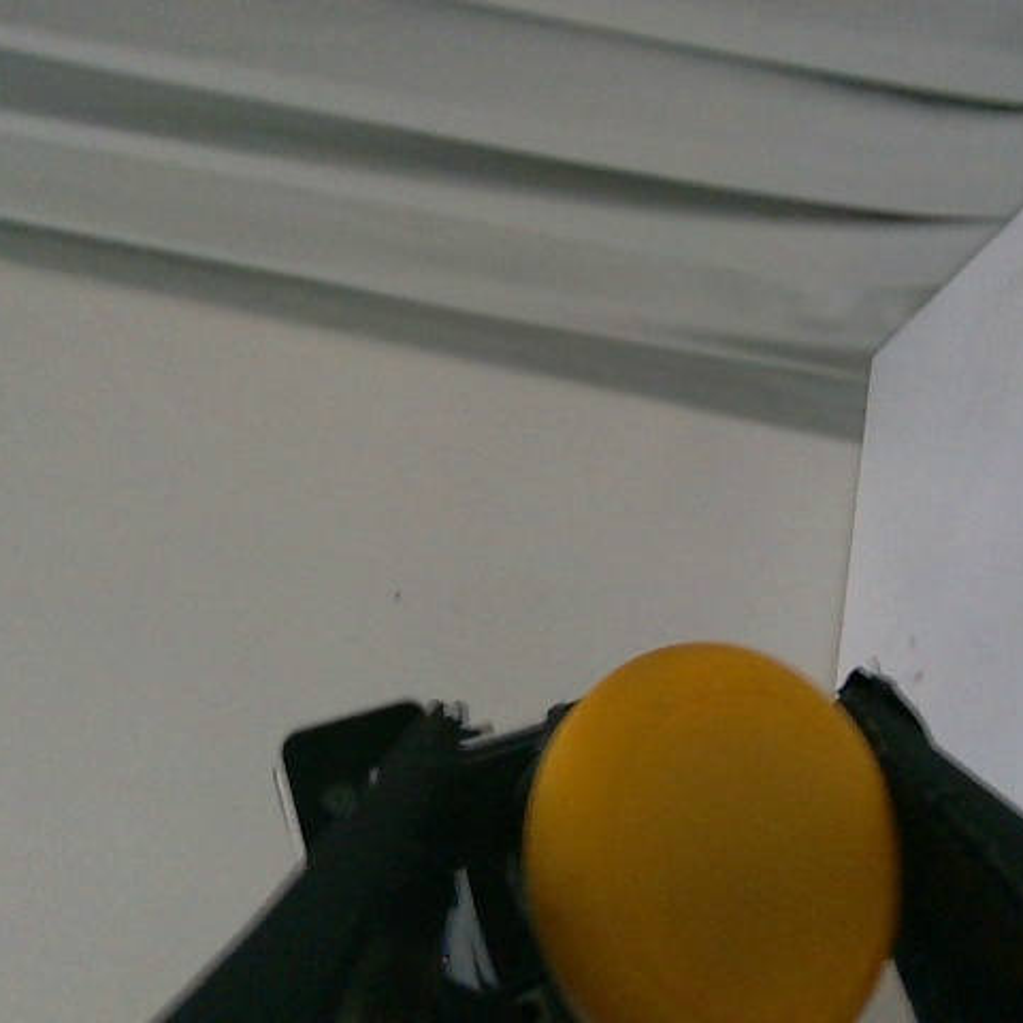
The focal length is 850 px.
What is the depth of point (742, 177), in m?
0.584
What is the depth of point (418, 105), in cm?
54.7
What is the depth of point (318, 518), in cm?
79.4
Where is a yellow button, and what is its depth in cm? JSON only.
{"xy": [712, 842], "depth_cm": 7.8}
